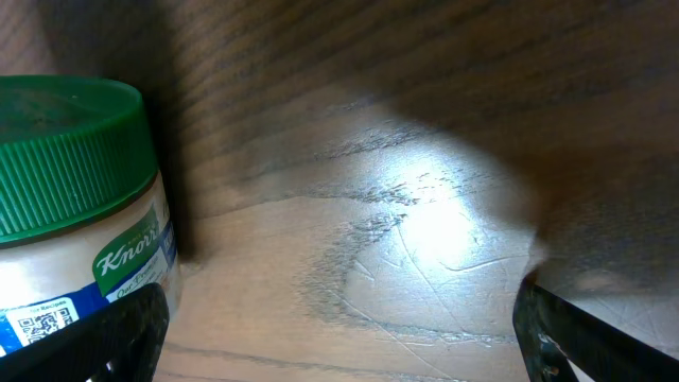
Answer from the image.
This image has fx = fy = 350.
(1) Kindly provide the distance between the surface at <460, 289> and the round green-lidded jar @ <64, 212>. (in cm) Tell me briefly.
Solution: approx 10.5 cm
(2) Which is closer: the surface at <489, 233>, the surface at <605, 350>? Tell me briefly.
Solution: The closer one is the surface at <605, 350>.
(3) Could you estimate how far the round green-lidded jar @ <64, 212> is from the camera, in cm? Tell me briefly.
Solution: The camera is 7.9 cm from the round green-lidded jar @ <64, 212>.
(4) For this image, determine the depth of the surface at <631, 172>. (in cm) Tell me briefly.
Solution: Roughly 7.2 cm.
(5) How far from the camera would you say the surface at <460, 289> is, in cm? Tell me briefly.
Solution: Close to 10.1 cm.
